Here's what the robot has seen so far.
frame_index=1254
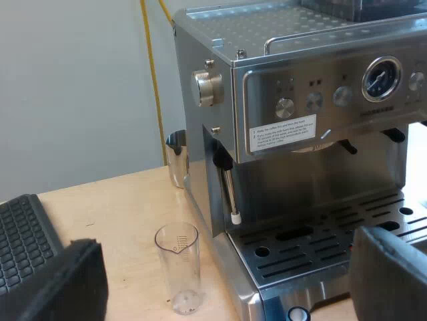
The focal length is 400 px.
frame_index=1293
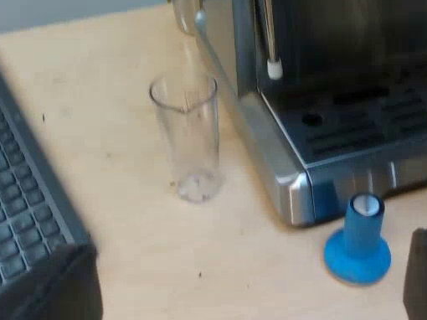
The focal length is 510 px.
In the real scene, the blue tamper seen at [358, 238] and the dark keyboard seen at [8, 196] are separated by 30.1 cm, point to point.
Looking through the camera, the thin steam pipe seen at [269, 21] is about 41.5 cm away.
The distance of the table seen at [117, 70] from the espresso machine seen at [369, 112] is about 31.7 cm.
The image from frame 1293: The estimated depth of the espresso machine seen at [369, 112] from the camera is 43.8 cm.
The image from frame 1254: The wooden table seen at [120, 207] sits 73.3 cm from the camera.
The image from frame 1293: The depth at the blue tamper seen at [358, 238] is 35.2 cm.
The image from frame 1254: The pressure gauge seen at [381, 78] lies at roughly 39.4 cm from the camera.
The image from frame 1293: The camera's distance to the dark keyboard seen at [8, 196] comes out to 45.9 cm.
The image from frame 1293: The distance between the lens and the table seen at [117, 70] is 62.0 cm.
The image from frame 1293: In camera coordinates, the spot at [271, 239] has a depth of 41.7 cm.
